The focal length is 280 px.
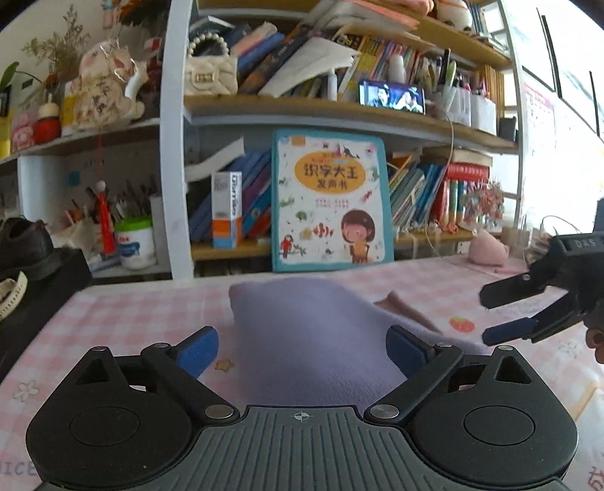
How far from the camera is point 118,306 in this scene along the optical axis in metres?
0.369

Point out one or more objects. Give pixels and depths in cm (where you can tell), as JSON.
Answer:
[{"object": "folded pink garment", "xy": [399, 306]}, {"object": "folded purple garment", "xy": [302, 328]}, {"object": "pink checked tablecloth", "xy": [125, 317], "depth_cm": 34.0}, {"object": "black box", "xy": [38, 286]}, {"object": "crowded bookshelf", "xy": [339, 110], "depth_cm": 50.8}, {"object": "picture book", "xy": [328, 199], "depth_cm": 53.5}]

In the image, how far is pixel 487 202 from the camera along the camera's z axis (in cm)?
68.2

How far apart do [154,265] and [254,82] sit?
0.426 meters

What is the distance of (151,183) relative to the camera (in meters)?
0.651

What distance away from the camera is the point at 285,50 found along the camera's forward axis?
1.541 feet

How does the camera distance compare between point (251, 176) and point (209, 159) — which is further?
point (251, 176)

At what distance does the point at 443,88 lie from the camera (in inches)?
20.13

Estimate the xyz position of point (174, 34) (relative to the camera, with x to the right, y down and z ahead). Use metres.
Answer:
(-0.228, -0.400, 0.341)

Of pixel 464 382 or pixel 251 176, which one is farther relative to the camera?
pixel 251 176

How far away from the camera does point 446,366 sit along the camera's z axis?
77 mm

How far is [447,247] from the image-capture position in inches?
25.86

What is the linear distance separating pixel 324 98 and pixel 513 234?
63.7 cm

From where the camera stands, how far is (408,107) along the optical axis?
1.725ft

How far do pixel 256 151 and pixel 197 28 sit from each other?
29.5 centimetres

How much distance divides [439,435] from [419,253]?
2.078 feet

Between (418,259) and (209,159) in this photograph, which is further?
(418,259)

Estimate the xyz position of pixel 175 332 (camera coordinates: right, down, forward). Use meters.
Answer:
(-0.158, 0.089, 0.317)
